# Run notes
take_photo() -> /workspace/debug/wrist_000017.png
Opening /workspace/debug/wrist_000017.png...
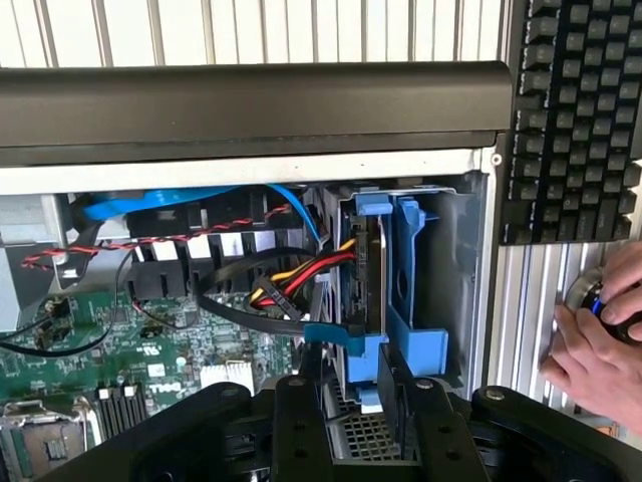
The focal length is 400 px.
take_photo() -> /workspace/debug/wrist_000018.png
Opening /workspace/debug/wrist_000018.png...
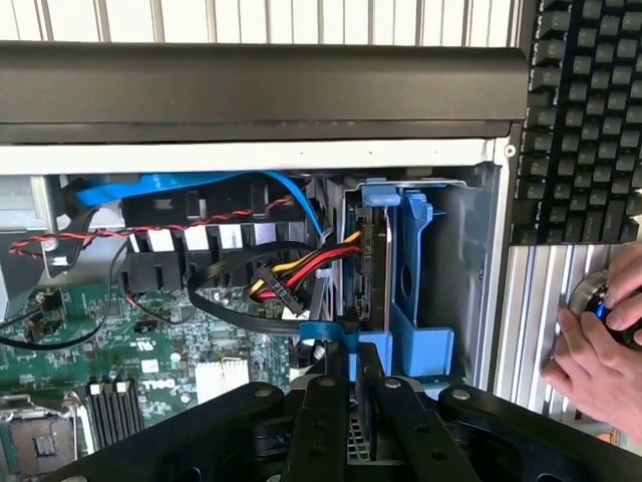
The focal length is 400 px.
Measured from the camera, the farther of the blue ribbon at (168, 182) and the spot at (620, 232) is the spot at (620, 232).
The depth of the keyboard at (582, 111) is 30.6 cm.
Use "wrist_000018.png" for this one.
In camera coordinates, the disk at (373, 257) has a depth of 19.3 cm.
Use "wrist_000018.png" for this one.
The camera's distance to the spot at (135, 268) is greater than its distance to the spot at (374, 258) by 4.7 cm.
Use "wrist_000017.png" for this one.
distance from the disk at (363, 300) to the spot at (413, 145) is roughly 8.3 cm
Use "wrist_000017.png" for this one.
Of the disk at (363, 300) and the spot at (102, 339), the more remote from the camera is the spot at (102, 339).
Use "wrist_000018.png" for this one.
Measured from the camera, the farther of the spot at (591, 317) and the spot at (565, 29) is the spot at (591, 317).
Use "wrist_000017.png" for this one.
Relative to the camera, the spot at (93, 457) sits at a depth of 7.5 cm.
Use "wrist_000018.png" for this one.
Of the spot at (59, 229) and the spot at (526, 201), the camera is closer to the spot at (59, 229).
